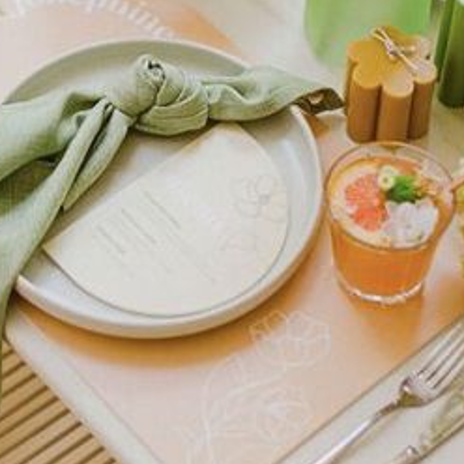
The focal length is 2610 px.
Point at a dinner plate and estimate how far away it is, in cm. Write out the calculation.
Location: (141, 159)
Edge pixels: (118, 335), (219, 51)
Size in pixels = √((219 − 118)² + (335 − 51)²) = 301 px
Physical size ≈ 21.2 cm
Distance from the camera = focal length × physical size ÷ size in pixels = 2610 × 21.2 ÷ 301 = 183.8 cm
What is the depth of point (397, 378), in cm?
172.2
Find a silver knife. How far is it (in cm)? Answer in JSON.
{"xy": [420, 449], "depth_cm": 167.7}
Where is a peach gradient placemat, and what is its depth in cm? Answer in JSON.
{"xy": [171, 378], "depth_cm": 172.0}
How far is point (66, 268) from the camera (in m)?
1.764
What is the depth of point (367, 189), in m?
1.763
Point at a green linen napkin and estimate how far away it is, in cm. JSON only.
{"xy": [43, 186], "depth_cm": 179.8}
